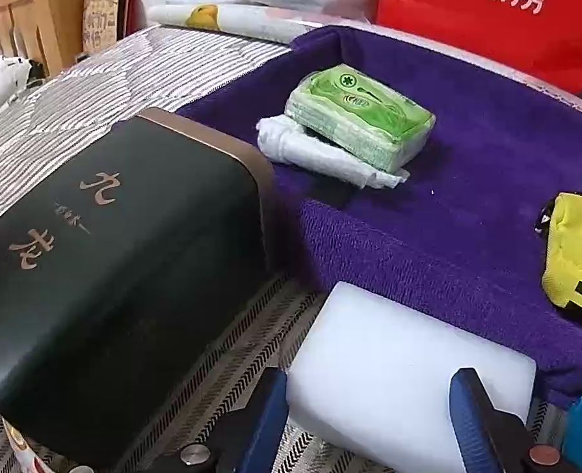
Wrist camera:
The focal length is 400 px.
The camera depth at the white cloth at (308, 152) is 20.4 cm.
The direct distance between the green tissue pack at (362, 120) and the purple towel at (479, 197) works out to 7.8 cm.
In the real scene, the spot at (282, 162) and the white foam block at (395, 387) are separated by 14.3 cm, point to point.
Seen from the camera, of the green tissue pack at (362, 120) and the white foam block at (395, 387) the further one is the green tissue pack.
The purple towel at (479, 197) lies at roughly 20.5 cm from the camera.
Along the camera's viewing axis, the spot at (282, 162) is 21.9 cm out.
The estimated depth of the spot at (376, 159) from the camera is 19.9 cm.
